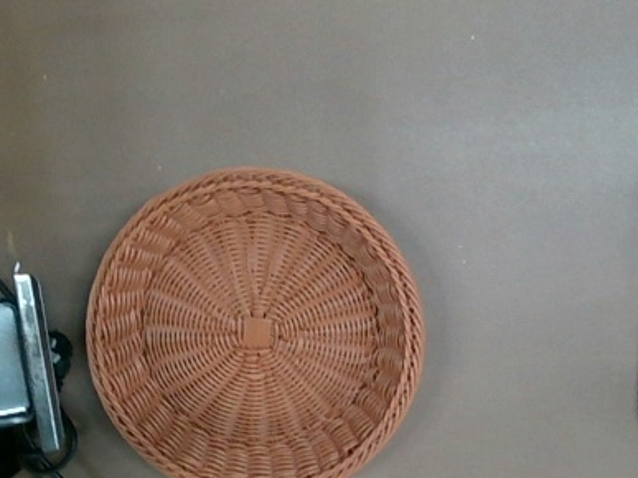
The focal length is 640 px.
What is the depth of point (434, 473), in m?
0.625
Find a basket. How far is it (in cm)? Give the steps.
Location: (258, 323)
Edges: (88, 334), (422, 334)
Apparent span = 422 - 88 = 334 px
True span ≈ 28.8 cm
Depth = focal length × true span / apparent span = 640 × 28.8 / 334 = 55.2 cm
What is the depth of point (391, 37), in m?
0.559
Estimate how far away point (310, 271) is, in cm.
57.6
